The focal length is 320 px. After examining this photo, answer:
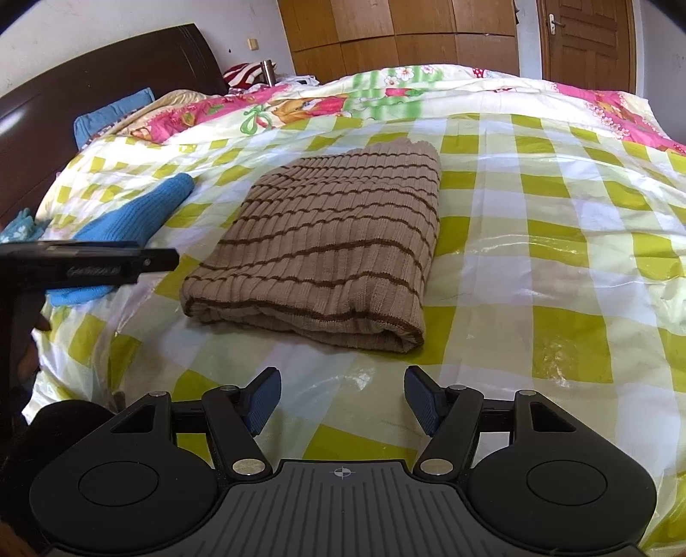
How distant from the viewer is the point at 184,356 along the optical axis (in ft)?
0.712

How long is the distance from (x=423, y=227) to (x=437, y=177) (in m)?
0.110

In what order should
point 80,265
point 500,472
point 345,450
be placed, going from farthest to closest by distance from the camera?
point 80,265, point 345,450, point 500,472

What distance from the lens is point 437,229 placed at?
26.0cm

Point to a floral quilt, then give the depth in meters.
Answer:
(309, 107), 0.650 meters

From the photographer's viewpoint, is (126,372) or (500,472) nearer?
(500,472)

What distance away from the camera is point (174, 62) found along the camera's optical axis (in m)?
1.028

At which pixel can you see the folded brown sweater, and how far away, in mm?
(330, 249), 220 mm

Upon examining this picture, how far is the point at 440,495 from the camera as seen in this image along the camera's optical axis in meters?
0.048

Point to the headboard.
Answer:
(107, 82)

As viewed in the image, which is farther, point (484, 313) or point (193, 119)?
point (193, 119)

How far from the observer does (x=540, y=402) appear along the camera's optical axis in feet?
0.245

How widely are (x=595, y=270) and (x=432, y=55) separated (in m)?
2.193

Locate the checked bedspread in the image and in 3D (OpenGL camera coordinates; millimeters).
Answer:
(536, 189), at (209, 117, -288)

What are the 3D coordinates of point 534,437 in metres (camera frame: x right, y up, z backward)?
(0.045, -0.033, -0.061)

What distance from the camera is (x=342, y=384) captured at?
185 mm

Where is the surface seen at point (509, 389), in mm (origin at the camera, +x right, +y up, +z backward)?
(91, -51, -154)

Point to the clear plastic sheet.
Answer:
(553, 253)

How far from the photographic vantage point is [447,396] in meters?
0.093

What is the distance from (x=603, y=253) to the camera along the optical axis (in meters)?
0.204

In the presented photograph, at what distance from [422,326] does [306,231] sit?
11.1 centimetres

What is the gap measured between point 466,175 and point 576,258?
0.175m
